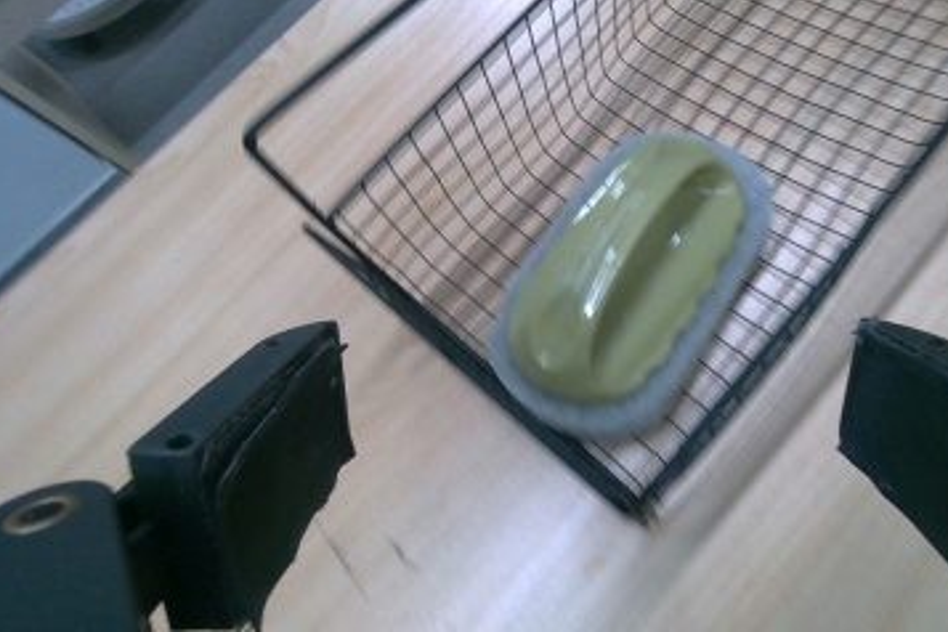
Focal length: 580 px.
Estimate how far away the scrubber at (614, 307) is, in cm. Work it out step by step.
Real span: about 12.7 cm
Edges: (540, 419), (722, 147)
Span in pixels = sqrt((722 - 540)^2 + (419 - 147)^2) = 327 px
Depth = focal length * real span / span in pixels = 580 * 12.7 / 327 = 22.5 cm
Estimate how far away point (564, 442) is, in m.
0.226
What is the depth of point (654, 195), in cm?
21.4
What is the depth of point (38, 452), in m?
0.296
